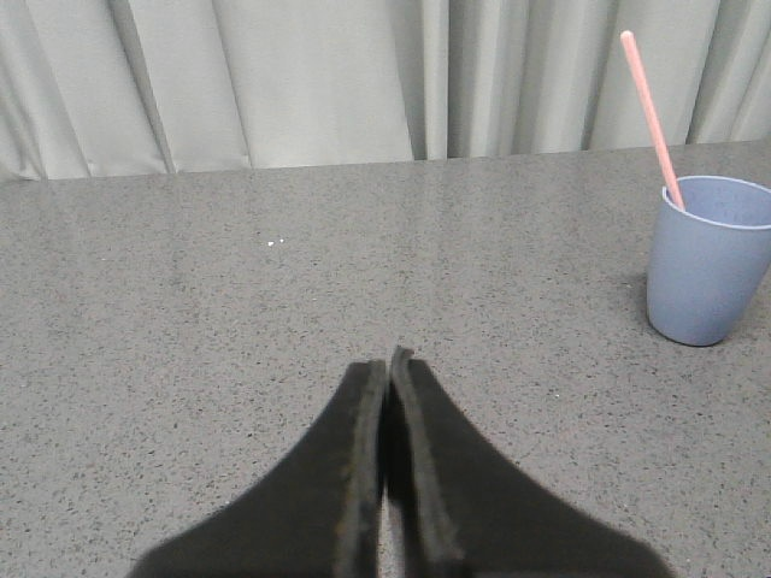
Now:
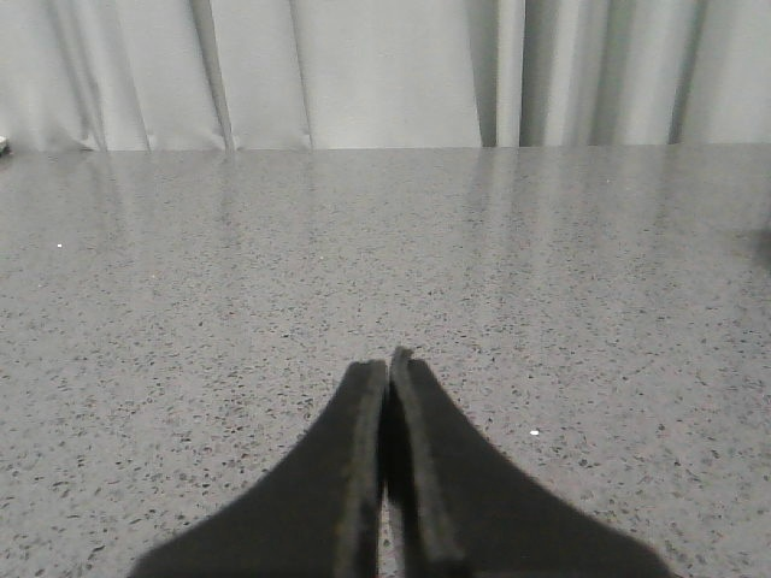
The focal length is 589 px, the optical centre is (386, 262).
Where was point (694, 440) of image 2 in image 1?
hidden
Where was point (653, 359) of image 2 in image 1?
[541, 435]
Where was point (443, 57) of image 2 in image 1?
[373, 79]
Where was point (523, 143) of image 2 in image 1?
[451, 155]
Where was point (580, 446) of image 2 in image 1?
hidden
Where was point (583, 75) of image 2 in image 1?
[504, 86]
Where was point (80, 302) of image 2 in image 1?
[63, 403]
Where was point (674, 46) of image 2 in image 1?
[585, 59]
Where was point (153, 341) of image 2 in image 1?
[137, 447]
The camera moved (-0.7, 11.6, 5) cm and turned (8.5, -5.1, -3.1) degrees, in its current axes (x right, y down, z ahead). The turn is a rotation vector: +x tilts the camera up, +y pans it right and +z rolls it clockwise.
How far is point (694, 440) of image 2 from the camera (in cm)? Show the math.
In image 1: hidden, so can't triangulate
Depth by eye ≈ 22.7 cm
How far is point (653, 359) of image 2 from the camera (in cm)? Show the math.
In image 1: (541, 435)
Lens distortion: small
With the camera's turn undone = (541, 435) rotated by (-8.5, 5.1, 3.1) degrees = (597, 552)
Shift in y = 552 − 359 = 193 px
Pixels from centre = 552 − 262 = 290 px
Depth = (focal length × move down − pixels from centre × move ahead) ÷ shift = (589 × 11.6 − 290 × 5) ÷ 193 = (6832.4 − 1450) ÷ 193 = 5382.4 ÷ 193 = 27.9 cm
